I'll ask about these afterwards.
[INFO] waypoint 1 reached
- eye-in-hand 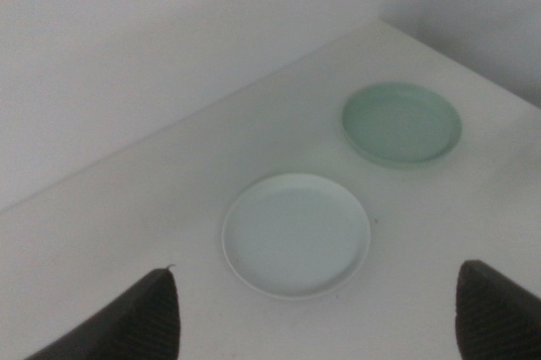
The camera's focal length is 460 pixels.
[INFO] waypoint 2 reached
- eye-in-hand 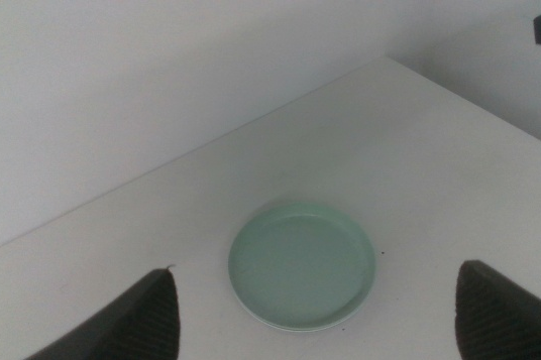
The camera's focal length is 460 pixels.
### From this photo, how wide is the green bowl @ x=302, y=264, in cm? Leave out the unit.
19.0

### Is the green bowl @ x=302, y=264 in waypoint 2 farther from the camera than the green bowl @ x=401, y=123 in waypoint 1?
nope

